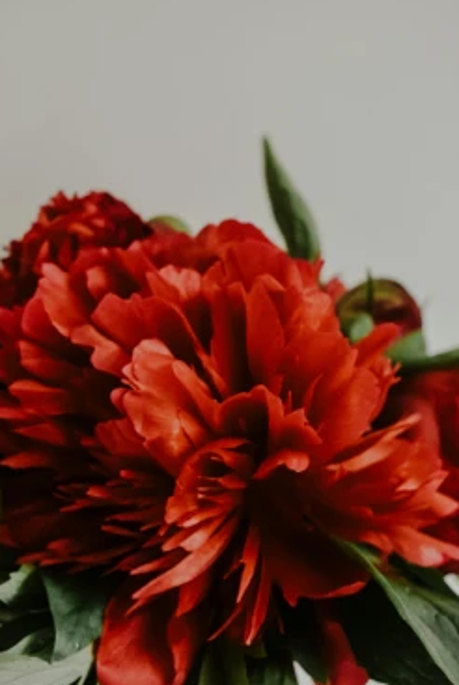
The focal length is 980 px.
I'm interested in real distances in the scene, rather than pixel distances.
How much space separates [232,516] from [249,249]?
4.7 inches

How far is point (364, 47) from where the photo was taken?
0.82 metres

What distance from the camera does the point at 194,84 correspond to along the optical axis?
0.79 metres

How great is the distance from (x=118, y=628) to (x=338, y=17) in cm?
57

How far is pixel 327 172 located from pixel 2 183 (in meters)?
0.26

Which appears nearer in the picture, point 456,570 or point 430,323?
point 456,570

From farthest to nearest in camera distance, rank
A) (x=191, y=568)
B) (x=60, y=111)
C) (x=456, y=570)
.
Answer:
(x=60, y=111) > (x=456, y=570) > (x=191, y=568)

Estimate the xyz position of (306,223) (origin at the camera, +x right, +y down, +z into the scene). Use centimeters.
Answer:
(4, -7, 56)

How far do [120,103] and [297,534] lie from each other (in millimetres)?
460

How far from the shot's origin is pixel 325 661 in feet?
1.39

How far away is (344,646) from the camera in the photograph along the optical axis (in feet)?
1.43

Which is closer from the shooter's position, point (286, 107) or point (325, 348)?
point (325, 348)

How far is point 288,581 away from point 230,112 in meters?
0.48

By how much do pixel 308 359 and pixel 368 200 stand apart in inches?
16.6

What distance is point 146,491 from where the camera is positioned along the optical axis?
0.41 meters

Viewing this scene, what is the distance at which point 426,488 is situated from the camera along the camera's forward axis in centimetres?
41

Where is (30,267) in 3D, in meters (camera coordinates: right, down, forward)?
(-0.10, -0.04, 0.48)

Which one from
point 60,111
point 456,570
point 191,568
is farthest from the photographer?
point 60,111

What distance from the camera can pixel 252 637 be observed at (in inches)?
15.6

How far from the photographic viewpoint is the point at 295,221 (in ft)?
1.83

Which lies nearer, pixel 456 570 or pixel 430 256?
pixel 456 570

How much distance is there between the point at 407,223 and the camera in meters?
0.81

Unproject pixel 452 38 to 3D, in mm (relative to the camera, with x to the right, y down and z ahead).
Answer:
(179, -243, 822)
